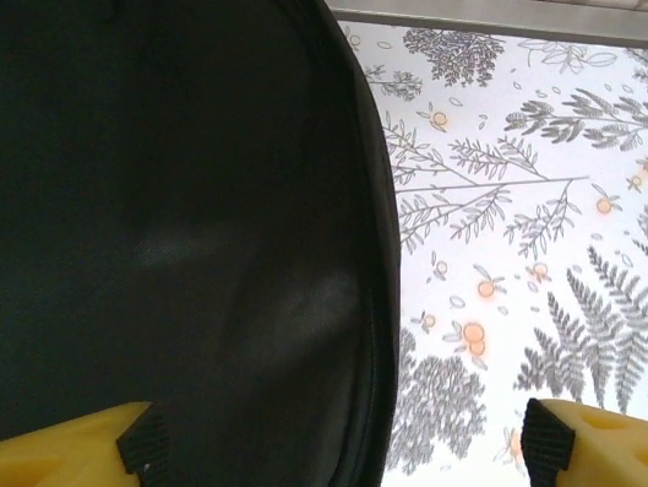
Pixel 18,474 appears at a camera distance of 7.3 centimeters.
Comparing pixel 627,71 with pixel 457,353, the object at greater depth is pixel 627,71.
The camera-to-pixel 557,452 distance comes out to 7.8 centimeters.
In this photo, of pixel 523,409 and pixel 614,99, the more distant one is pixel 614,99.
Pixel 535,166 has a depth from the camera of 26.7 centimeters.
